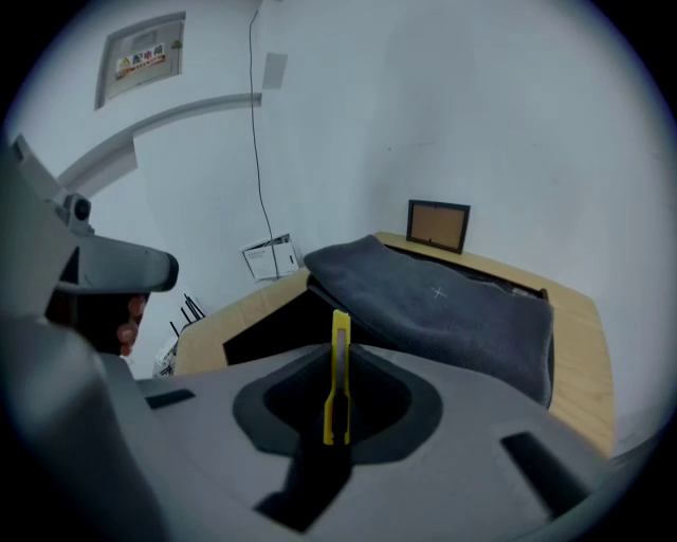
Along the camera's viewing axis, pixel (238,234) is 0.747 metres out.
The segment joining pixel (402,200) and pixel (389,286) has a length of 0.341 metres.
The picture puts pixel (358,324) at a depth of 0.131 metres.
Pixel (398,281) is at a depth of 0.152 metres.
